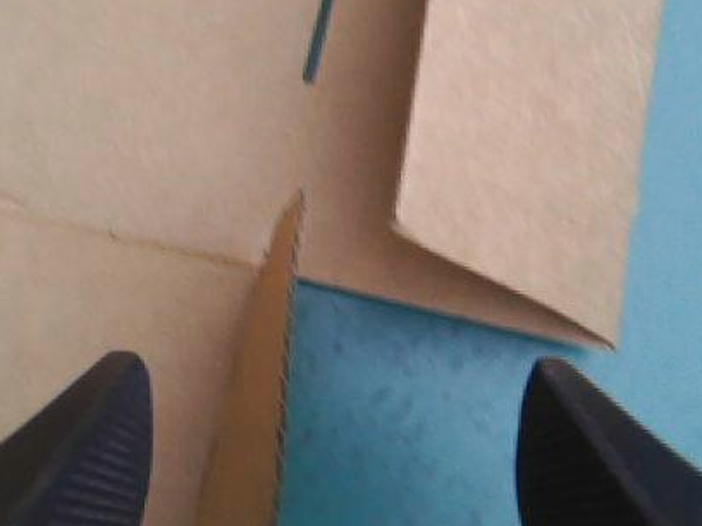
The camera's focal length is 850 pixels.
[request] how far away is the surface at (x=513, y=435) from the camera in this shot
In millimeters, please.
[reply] 251 millimeters
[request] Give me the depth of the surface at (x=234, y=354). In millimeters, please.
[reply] 251 millimeters
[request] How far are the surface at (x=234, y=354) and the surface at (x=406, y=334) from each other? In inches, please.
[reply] 2.0 inches
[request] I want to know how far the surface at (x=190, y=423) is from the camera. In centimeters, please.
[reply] 24.6 centimeters
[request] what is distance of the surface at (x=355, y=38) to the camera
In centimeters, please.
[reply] 27.1 centimeters
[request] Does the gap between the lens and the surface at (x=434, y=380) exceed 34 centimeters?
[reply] No
